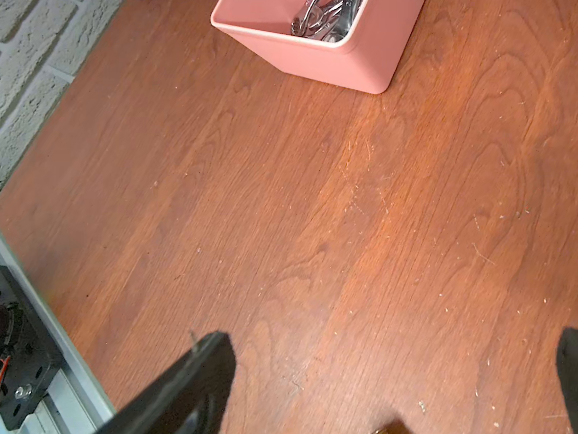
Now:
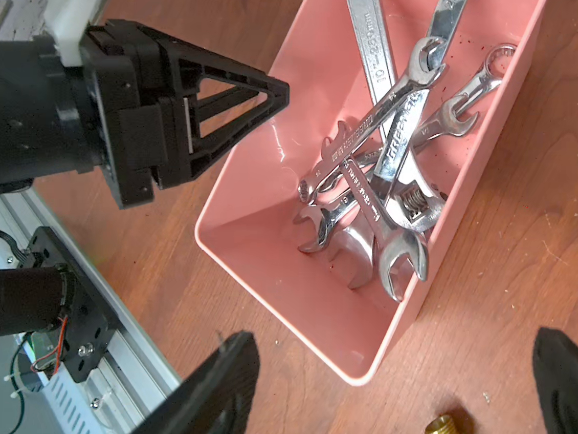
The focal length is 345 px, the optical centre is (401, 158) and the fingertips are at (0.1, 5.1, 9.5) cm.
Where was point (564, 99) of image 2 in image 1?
[489, 114]
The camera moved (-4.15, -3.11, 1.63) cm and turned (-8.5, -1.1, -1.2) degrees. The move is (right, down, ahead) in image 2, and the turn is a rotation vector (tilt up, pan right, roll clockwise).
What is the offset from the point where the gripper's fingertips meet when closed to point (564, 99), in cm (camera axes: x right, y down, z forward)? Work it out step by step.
Match in image 1: (489, 114)
Lens distortion: small
With the camera's turn undone = (489, 114) rotated by (8.5, 1.1, 1.2) degrees = (500, 62)
Disparity in x = 500 - 564 = -64 px
Pixels from centre = 500 - 401 = 99 px
Depth = (focal length · move right - pixels from centre · move ahead) / disparity = (345 · (-4.15) - 99 · 1.63) / (-64) = (-1431.75 - 161.37) / (-64) = -1593.12 / (-64) = 24.9 cm
Right of the camera ≈ 11.8 cm
Down from the camera ≈ -4.0 cm
Offset = (right, down, depth) - fingertips = (11.8, -4.0, 24.9) - (0.1, 5.1, 9.5) = (11.7, -9.1, 15.4) cm
If I closed now, would that point be between the fingertips? no
